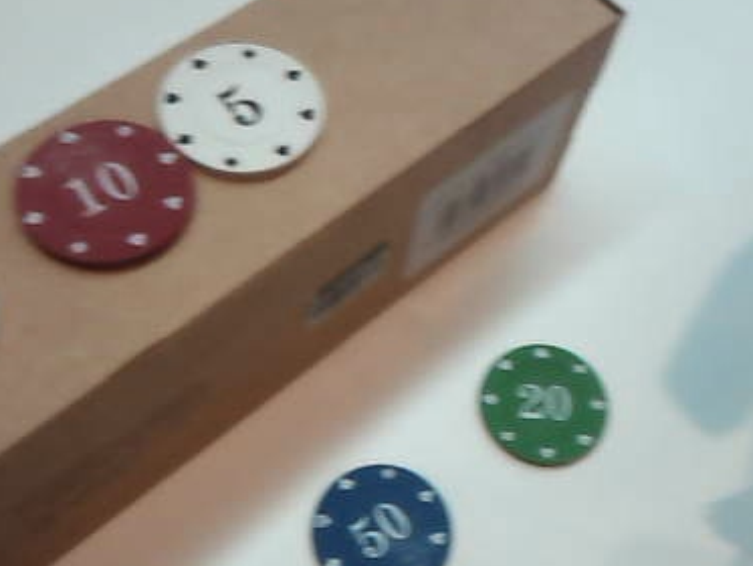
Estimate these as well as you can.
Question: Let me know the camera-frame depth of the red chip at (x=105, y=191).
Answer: Along the camera's viewing axis, the red chip at (x=105, y=191) is 20.2 cm out.

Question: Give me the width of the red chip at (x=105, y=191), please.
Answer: From the image, the width of the red chip at (x=105, y=191) is estimated at 3.8 cm.

